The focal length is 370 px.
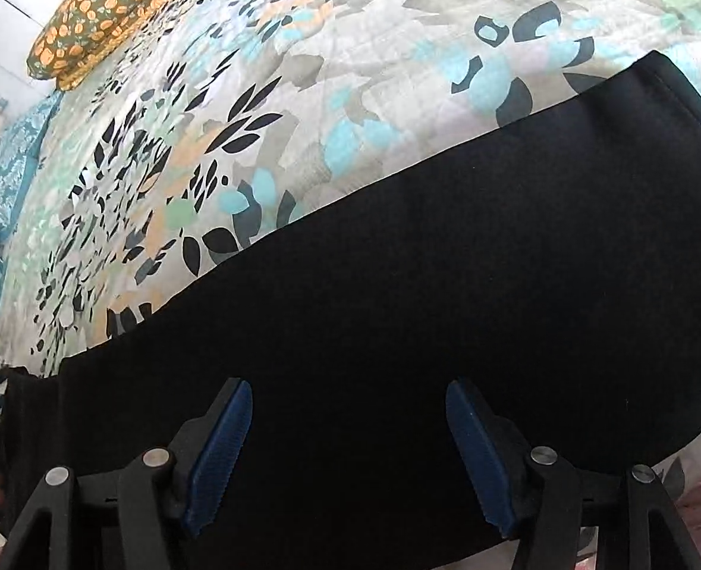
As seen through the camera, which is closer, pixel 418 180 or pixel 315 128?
pixel 418 180

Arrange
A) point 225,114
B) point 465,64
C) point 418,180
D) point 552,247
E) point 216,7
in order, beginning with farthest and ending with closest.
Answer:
1. point 216,7
2. point 225,114
3. point 465,64
4. point 418,180
5. point 552,247

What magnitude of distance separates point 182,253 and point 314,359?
0.425ft

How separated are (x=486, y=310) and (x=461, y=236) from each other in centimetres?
2.9

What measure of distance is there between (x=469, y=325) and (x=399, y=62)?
0.166 m

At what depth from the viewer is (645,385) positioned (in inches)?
3.40

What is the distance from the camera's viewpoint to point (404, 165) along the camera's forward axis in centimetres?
16.9

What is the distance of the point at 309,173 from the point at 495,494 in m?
0.170

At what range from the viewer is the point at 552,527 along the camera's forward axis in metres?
0.047

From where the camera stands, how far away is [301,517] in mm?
123

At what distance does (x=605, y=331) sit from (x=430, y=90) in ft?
0.480

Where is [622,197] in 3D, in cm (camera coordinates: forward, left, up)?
(10.5, -10.1, 3.3)

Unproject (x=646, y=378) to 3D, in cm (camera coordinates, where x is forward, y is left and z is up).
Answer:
(8.7, -9.6, -3.0)

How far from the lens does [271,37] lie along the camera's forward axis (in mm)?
288

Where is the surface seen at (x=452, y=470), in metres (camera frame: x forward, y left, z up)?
(0.108, -0.034, -0.062)

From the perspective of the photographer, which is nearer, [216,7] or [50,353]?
[50,353]

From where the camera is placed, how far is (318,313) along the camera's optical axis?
0.145 metres

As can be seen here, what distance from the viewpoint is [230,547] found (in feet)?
0.425

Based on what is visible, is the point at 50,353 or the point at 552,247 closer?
the point at 552,247

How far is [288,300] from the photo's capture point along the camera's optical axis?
5.98 inches

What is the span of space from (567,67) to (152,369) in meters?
0.278

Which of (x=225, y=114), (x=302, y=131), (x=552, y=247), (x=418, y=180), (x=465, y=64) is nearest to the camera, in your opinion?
(x=552, y=247)

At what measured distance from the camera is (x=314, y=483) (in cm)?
12.5
